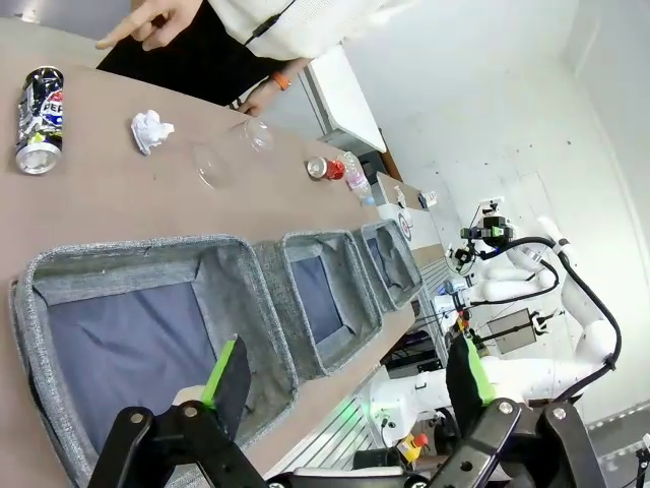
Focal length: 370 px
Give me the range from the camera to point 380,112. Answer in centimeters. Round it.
337 centimeters.
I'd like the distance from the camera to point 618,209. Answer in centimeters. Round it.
276 centimeters.
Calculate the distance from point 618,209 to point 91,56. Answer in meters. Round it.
4.20 meters.
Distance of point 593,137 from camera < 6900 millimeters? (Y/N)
Y.
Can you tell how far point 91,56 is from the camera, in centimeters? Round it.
131 centimeters.
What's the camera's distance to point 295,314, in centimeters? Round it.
51 centimeters.
